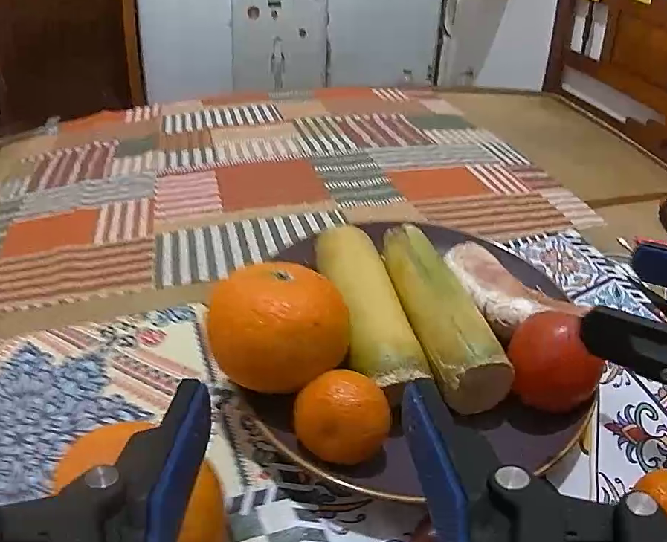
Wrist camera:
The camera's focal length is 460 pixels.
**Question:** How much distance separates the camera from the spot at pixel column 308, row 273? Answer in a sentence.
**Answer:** From where the picture was taken, the spot at pixel column 308, row 273 is about 20.1 centimeters away.

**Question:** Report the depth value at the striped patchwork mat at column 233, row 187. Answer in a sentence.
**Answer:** The distance between the lens and the striped patchwork mat at column 233, row 187 is 77.4 centimeters.

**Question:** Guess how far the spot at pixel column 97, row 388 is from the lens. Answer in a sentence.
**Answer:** The z-distance from the camera to the spot at pixel column 97, row 388 is 21.8 centimeters.

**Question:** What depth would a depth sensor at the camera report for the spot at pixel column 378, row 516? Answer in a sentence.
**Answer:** The spot at pixel column 378, row 516 is at a depth of 17.3 centimeters.

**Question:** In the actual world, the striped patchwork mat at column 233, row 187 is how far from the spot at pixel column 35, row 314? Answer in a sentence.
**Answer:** The actual distance between the striped patchwork mat at column 233, row 187 and the spot at pixel column 35, row 314 is close to 39.9 centimeters.

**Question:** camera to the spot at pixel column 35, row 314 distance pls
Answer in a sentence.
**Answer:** The spot at pixel column 35, row 314 appears at a camera distance of 50.6 centimeters.

